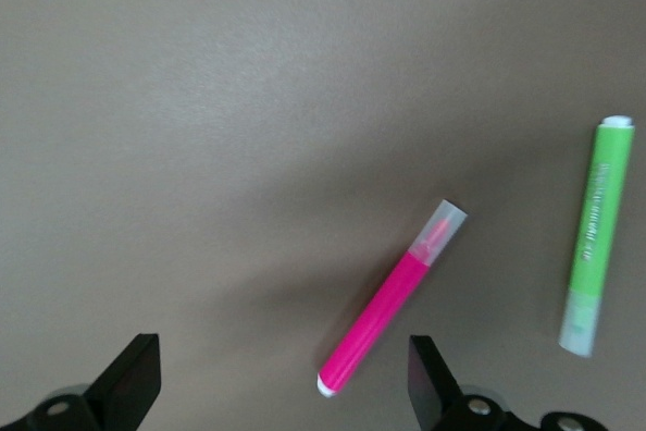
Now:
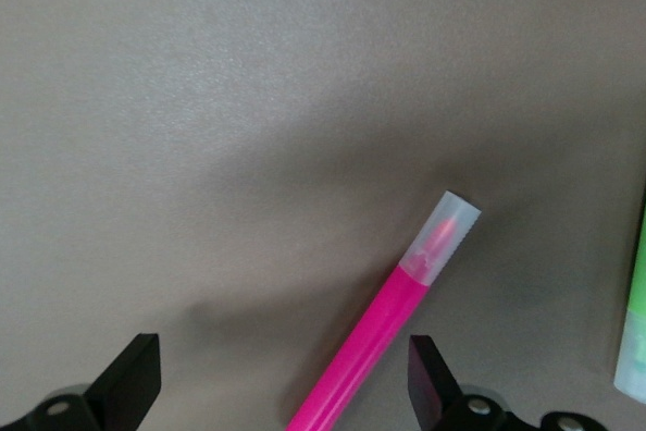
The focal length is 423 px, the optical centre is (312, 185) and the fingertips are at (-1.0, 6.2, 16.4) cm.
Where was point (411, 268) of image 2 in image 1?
[417, 253]
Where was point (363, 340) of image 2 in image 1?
[382, 303]
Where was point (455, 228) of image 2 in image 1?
[448, 225]
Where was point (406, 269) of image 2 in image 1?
[413, 253]
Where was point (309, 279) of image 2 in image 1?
[342, 259]
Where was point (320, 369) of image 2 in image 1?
[350, 323]
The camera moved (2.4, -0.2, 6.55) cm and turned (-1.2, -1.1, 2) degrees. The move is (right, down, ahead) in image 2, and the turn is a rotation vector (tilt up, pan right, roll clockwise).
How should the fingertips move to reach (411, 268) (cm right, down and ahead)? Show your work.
Same point in image 1: (417, 253)
Lens distortion: small
With the camera's turn undone = (417, 253) rotated by (1.2, 1.1, -2) degrees = (427, 240)
Parallax in y = 240 − 268 = -28 px
Pixels from centre = 240 − 185 = 55 px
Depth = (focal length × move down − pixels from centre × move ahead) ÷ parallax = (423 × (-0.2) − 55 × 6.55) ÷ (-28) = (-84.6 − 360.25) ÷ (-28) = -444.85 ÷ (-28) = 15.9 cm
Right of the camera = (x − centre x) × depth ÷ focal length = (411 − 312) × 15.9 ÷ 423 = 3.7 cm
Down from the camera = (y − centre y) × depth ÷ focal length = (268 − 185) × 15.9 ÷ 423 = 3.1 cm
From the fingertips = (right, down, depth) − fingertips = (3.7, 3.1, 15.9) − (-1.0, 6.2, 16.4) = (4.7, -3.1, -0.5) cm
Would closing now pinch that exact spot? no
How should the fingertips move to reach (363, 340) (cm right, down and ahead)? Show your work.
Same point in image 1: (382, 303)
Lens distortion: small
With the camera's turn undone = (382, 303) rotated by (1.2, 1.1, -2) degrees = (394, 291)
Parallax in y = 291 − 340 = -49 px
Pixels from centre = 291 − 185 = 106 px
Depth = (focal length × move down − pixels from centre × move ahead) ÷ parallax = (423 × (-0.2) − 106 × 6.55) ÷ (-49) = (-84.6 − 694.3) ÷ (-49) = -778.9 ÷ (-49) = 15.9 cm
Right of the camera = (x − centre x) × depth ÷ focal length = (363 − 312) × 15.9 ÷ 423 = 1.9 cm
Down from the camera = (y − centre y) × depth ÷ focal length = (340 − 185) × 15.9 ÷ 423 = 5.8 cm
From the fingertips = (right, down, depth) − fingertips = (1.9, 5.8, 15.9) − (-1.0, 6.2, 16.4) = (2.9, -0.4, -0.5) cm
Would closing now pinch that exact spot? maybe
